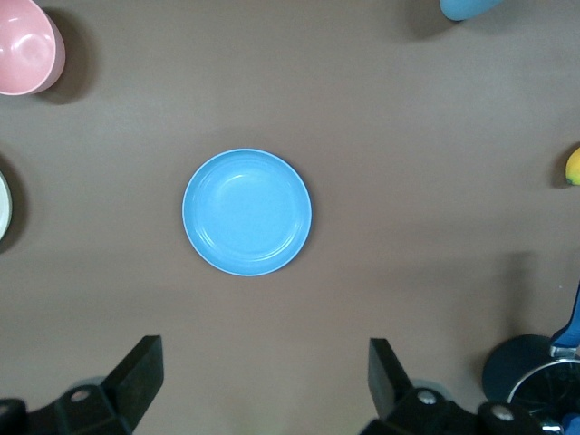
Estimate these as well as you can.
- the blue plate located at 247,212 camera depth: 55.9 cm
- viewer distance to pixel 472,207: 55.7 cm
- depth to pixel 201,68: 52.8 cm
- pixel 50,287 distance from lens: 59.8 cm
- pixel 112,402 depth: 11.2 cm
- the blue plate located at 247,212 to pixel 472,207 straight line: 35.9 cm
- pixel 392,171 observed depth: 55.0 cm
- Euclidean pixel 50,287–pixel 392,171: 60.7 cm
